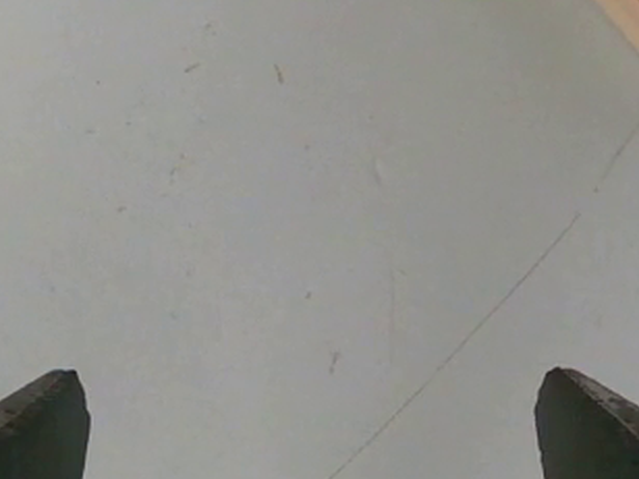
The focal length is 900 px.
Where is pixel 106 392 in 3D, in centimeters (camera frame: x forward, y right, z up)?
(36.4, -8.8, -6.3)

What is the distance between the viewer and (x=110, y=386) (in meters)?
0.363

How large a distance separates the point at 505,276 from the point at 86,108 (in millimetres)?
184

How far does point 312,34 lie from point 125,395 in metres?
0.161

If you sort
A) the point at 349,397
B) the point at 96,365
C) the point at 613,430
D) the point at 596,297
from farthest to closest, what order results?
the point at 96,365
the point at 349,397
the point at 596,297
the point at 613,430

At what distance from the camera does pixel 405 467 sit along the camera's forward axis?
32.1 centimetres

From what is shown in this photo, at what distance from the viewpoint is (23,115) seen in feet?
1.252

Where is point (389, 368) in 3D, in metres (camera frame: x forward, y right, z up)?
(0.325, 0.025, -0.047)

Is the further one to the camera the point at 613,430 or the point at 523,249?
the point at 523,249

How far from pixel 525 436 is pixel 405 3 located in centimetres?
16.1

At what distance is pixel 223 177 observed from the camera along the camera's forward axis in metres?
0.349

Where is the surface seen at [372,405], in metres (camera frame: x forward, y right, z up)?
(0.326, 0.019, -0.061)

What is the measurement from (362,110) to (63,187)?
0.132 meters

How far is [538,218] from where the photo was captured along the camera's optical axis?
0.309 meters

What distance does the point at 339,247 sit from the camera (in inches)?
13.10

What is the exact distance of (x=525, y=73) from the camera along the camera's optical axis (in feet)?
1.026

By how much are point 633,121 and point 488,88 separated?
50 millimetres

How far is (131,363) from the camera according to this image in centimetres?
36.0

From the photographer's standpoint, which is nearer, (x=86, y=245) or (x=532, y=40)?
(x=532, y=40)

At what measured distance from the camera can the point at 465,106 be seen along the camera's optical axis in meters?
0.319

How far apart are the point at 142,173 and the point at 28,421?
251 millimetres

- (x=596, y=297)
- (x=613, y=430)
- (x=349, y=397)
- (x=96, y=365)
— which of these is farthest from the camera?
(x=96, y=365)
